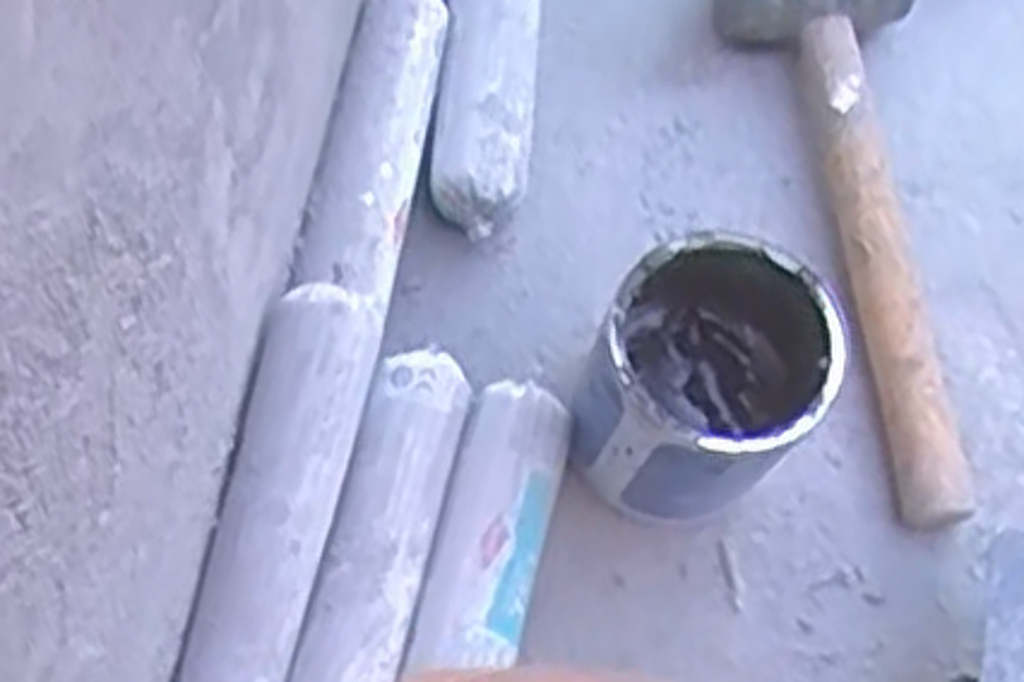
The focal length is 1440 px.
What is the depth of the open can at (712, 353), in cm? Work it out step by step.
Opposite edges: (701, 231), (701, 519)
Physical size ≈ 13.3 cm
Size in pixels = 519 - 231 = 288 px
Depth = focal length × physical size / size in pixels = 1440 × 13.3 / 288 = 66.5 cm
